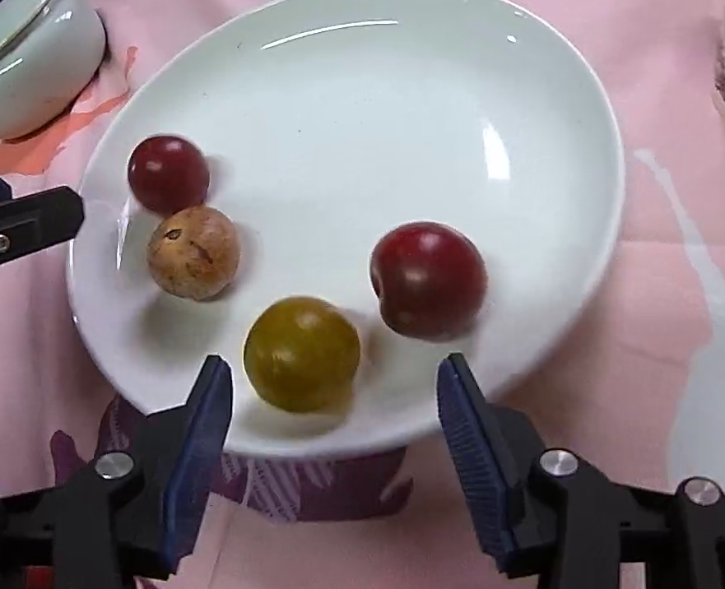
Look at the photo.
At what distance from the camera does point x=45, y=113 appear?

0.311 meters

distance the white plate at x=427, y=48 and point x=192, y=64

0.137 meters

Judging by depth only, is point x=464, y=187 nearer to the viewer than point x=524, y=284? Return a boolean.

false

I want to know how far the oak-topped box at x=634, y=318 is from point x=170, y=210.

I can't see the oak-topped box here.

